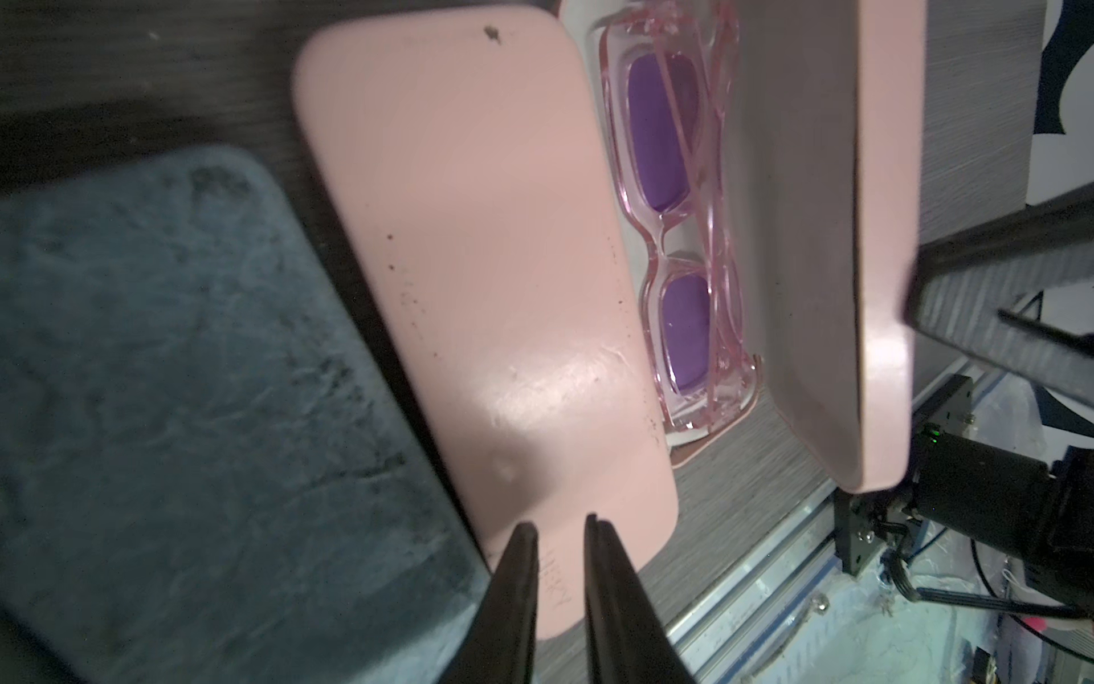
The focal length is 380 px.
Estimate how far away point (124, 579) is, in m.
0.064
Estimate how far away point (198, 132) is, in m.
0.086
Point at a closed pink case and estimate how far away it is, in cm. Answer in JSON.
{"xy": [473, 266], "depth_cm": 8.7}
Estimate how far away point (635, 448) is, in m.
0.118
